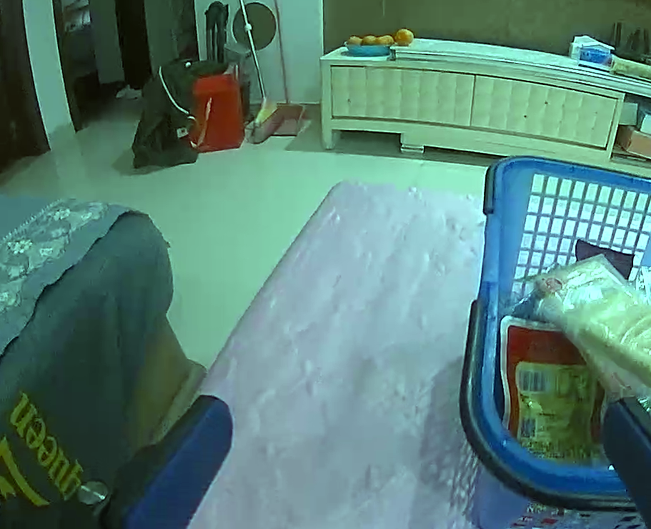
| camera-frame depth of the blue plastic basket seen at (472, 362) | 157 millimetres. |
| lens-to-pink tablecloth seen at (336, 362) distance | 325 millimetres. |
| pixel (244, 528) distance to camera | 224 millimetres. |
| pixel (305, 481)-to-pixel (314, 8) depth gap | 1469 millimetres. |
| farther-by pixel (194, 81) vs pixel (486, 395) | 1503 millimetres. |
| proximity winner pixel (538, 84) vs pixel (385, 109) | Pixel (538, 84). |
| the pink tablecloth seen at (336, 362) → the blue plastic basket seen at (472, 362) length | 179 millimetres. |
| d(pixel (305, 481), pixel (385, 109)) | 1520 millimetres. |
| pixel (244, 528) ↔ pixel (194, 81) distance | 1754 millimetres. |
